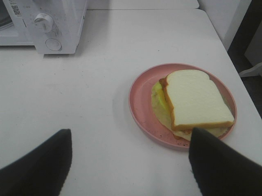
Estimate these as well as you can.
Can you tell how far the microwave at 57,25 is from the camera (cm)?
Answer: About 45.1 centimeters
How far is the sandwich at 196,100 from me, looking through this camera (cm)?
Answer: About 37.9 centimeters
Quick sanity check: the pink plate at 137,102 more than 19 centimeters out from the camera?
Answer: Yes
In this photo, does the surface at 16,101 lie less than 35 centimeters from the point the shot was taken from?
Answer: No
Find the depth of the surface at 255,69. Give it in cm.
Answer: About 130.2 centimeters
